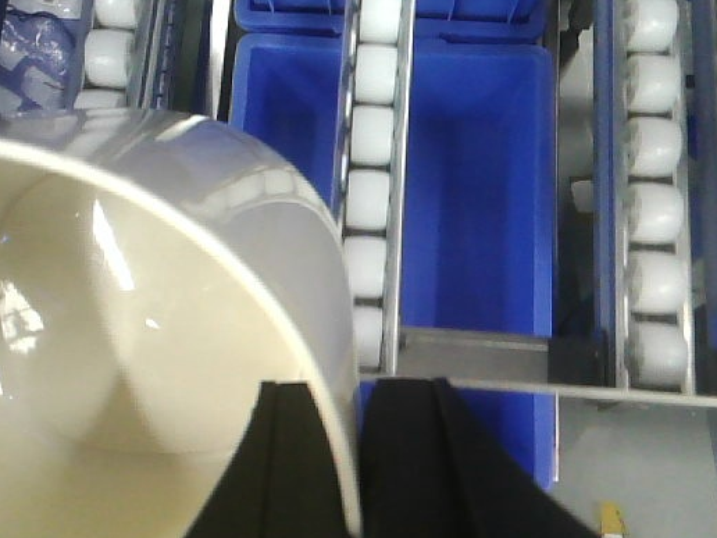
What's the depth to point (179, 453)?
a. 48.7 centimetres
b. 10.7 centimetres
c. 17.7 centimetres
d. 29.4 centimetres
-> c
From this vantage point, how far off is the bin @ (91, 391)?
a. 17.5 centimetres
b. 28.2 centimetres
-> a
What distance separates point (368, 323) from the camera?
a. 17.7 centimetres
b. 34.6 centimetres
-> b
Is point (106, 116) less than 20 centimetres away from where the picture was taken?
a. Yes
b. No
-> a
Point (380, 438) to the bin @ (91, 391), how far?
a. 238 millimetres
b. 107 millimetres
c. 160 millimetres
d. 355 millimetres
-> b
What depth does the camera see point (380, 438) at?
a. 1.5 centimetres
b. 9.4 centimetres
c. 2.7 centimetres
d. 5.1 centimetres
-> b
